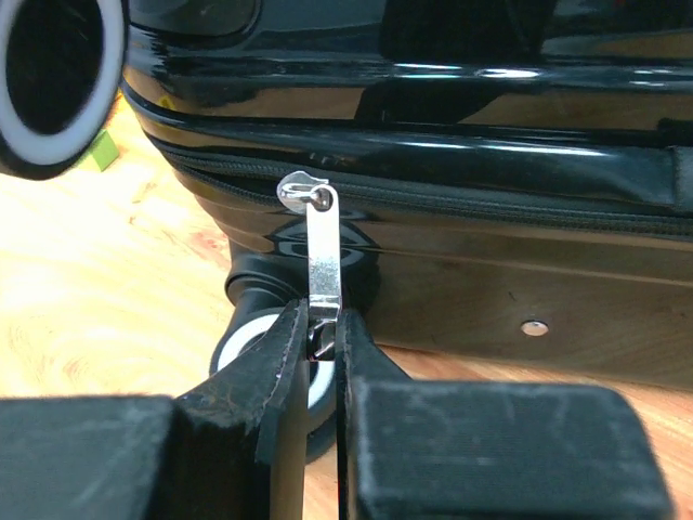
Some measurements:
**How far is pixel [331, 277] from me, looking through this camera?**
around 13.4 cm

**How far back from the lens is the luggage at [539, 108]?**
around 11.0 cm

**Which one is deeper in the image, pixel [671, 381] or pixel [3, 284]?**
pixel [3, 284]

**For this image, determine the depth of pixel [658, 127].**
around 10.5 cm

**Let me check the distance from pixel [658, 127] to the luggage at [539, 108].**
around 2.6 cm

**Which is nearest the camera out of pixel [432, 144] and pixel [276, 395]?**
pixel [276, 395]

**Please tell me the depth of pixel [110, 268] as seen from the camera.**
around 30.1 cm

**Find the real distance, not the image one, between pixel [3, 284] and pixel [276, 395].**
around 31.3 cm

